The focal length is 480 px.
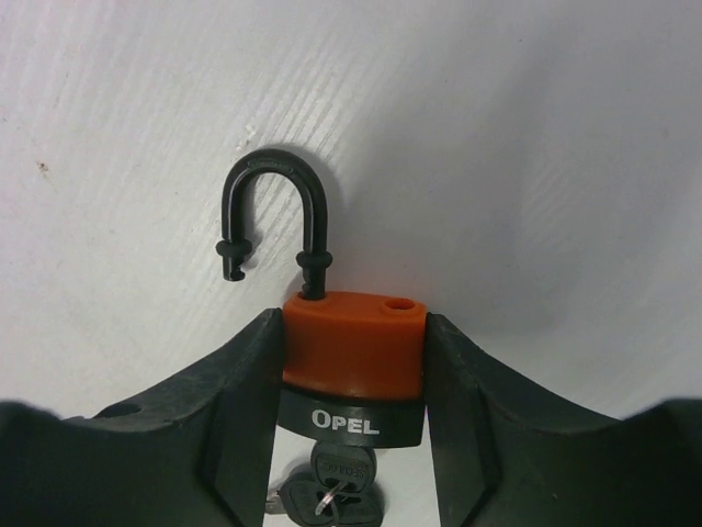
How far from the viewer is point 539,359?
149mm

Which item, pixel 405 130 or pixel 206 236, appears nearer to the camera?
pixel 405 130

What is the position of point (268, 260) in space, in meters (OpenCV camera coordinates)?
(-0.026, -0.001, 0.151)

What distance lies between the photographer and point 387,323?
0.435ft

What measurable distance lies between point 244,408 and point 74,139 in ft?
0.338

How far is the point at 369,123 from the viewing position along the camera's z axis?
0.131 m

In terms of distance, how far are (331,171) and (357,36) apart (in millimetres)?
36

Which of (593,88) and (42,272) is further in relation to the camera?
(42,272)

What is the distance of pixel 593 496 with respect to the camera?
0.051m

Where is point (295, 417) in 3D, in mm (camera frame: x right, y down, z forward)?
(-16, 46, 142)

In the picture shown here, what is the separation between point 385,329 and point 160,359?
0.291ft

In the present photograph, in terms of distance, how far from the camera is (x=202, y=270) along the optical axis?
15.6 centimetres

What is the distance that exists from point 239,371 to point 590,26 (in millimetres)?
115

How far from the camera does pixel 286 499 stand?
180 mm

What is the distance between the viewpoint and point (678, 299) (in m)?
0.135

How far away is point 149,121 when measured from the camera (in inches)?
5.52

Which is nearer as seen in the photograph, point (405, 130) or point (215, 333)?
point (405, 130)
